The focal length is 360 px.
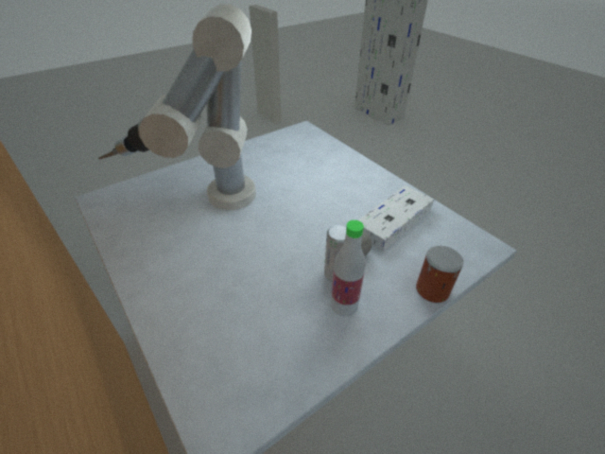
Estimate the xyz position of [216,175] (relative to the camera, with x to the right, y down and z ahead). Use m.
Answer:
(-0.233, -0.140, 0.992)

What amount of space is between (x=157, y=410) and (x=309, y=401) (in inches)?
37.42

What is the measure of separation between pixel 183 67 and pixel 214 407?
677 millimetres

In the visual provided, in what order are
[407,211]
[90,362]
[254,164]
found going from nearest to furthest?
[90,362]
[407,211]
[254,164]

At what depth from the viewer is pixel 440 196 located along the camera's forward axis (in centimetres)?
229.7

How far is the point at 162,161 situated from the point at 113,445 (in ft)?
7.478

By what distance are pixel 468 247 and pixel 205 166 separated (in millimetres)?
824

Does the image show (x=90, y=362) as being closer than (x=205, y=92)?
Yes

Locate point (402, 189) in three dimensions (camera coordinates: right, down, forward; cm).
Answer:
(28.3, -10.6, 103.4)

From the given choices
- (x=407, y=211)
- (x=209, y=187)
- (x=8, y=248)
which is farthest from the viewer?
(x=209, y=187)

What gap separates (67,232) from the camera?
6.677ft

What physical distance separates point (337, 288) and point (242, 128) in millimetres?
499

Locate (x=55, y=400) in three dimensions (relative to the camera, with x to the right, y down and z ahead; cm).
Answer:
(-28.1, 19.7, 41.4)

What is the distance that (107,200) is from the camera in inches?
41.62

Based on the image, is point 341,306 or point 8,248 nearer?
point 8,248

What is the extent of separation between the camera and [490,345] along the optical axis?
1529mm

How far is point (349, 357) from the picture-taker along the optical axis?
699 millimetres

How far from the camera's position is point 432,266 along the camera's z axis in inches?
28.93

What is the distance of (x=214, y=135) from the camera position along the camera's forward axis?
88.3 cm

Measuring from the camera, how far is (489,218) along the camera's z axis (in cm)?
214.2

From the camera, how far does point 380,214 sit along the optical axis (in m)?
0.953

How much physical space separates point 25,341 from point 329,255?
532 millimetres

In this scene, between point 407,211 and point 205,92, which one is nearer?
point 205,92
